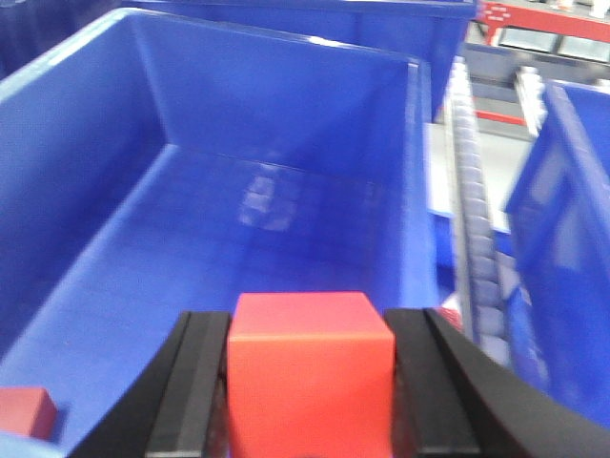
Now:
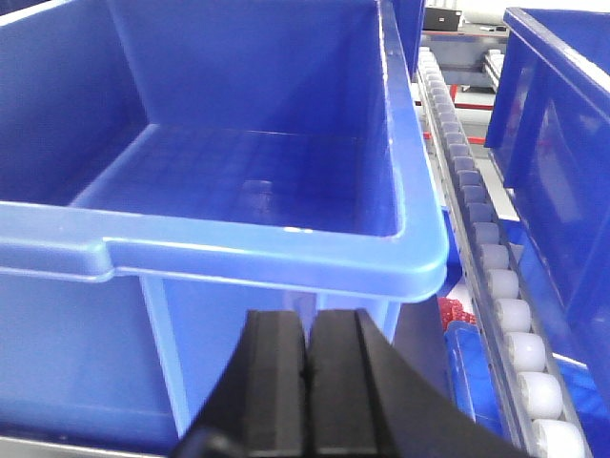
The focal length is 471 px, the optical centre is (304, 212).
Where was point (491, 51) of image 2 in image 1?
[524, 68]
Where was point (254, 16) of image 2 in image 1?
[283, 60]
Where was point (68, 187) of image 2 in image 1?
[85, 226]
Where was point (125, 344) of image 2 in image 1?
out of view
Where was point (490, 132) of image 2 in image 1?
[509, 197]
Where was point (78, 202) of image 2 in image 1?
[95, 246]
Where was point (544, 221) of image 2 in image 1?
[547, 328]
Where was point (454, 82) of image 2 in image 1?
[482, 94]
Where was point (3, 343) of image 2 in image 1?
out of view
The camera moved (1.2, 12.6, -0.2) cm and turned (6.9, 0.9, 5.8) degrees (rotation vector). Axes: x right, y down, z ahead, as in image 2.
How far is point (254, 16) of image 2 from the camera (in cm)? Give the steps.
In image 1: (283, 60)
Lens distortion: small
Without the rotation = (283, 60) rotated by (-6.9, -0.9, -5.8) degrees = (264, 123)
Disparity in y = 123 - 16 = 107 px
Pixels from centre = 123 - 212 = -89 px
Depth = (focal length × move down - pixels from centre × move ahead) / disparity = (471 × 12.6 - (-89) × (-0.2)) / 107 = (5934.6 - 17.8) / 107 = 5916.8 / 107 = 55.3 cm
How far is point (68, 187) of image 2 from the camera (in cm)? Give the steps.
In image 1: (85, 226)
Lens distortion: small
Without the rotation = (85, 226) rotated by (-6.9, -0.9, -5.8) degrees = (78, 307)
Disparity in y = 307 - 187 = 120 px
Pixels from centre = 307 - 212 = 95 px
Depth = (focal length × move down - pixels from centre × move ahead) / disparity = (471 × 12.6 - 95 × (-0.2)) / 120 = (5934.6 - (-19)) / 120 = 5953.6 / 120 = 49.6 cm
